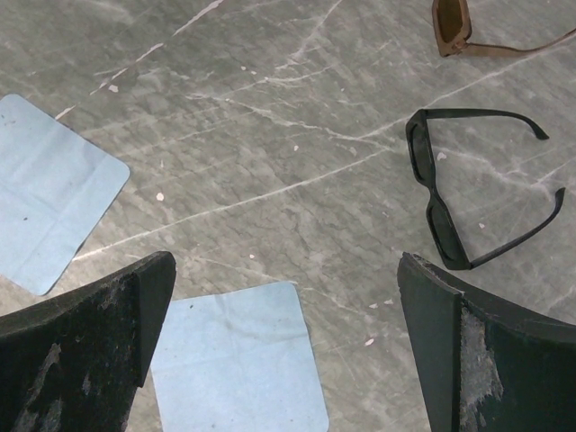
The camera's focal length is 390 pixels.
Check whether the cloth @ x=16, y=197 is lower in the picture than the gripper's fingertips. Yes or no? no
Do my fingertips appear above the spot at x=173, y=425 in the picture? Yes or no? yes
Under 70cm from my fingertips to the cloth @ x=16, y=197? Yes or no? yes
